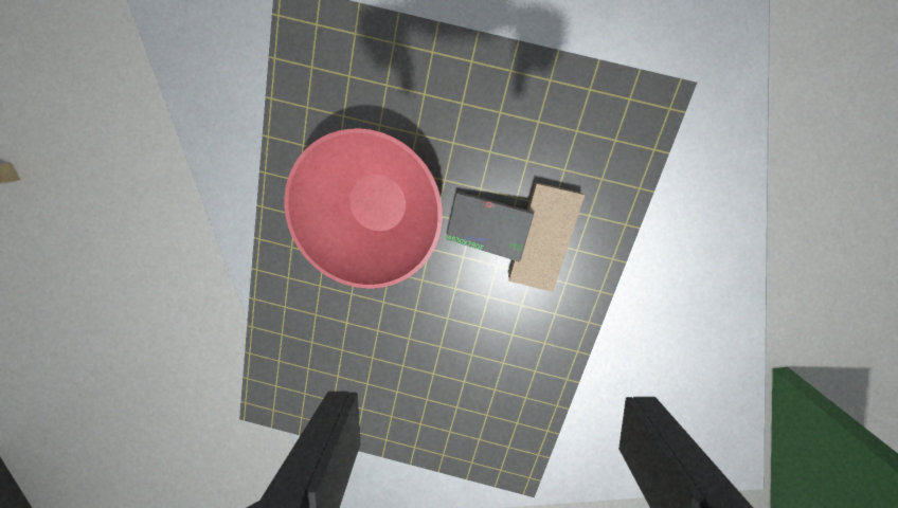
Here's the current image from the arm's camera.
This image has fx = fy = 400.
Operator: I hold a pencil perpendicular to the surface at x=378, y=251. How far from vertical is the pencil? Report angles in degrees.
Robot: 48°
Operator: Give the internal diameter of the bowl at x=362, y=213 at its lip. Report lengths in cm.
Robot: 13.8 centimeters
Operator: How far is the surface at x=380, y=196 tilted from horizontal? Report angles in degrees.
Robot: 0°
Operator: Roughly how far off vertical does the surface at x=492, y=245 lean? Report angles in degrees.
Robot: 76°
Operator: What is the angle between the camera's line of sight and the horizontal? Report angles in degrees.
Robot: 72°
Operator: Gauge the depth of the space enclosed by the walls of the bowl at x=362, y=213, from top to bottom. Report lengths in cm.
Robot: 5.2 centimeters
